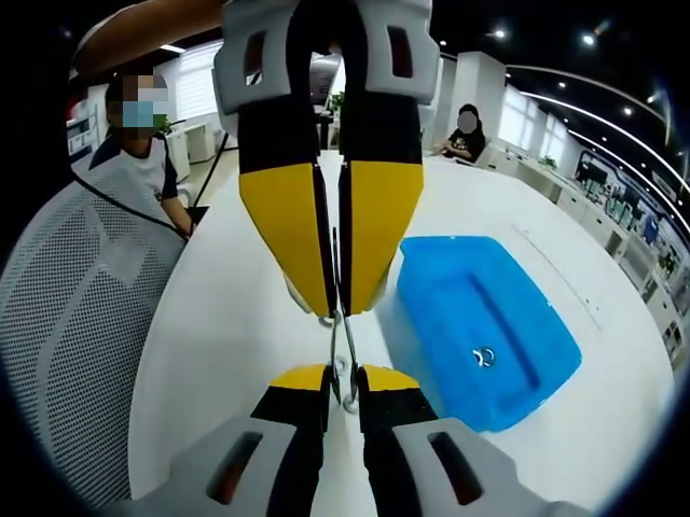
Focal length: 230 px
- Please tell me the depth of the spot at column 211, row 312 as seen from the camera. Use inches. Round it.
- approximately 7 inches
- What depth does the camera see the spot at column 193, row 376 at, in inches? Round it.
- approximately 5 inches
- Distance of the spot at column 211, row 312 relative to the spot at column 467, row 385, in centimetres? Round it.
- approximately 21 centimetres
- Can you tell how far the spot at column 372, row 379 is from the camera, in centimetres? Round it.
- approximately 9 centimetres
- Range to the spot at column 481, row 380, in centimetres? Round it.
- approximately 10 centimetres
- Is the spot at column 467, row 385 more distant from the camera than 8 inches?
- no
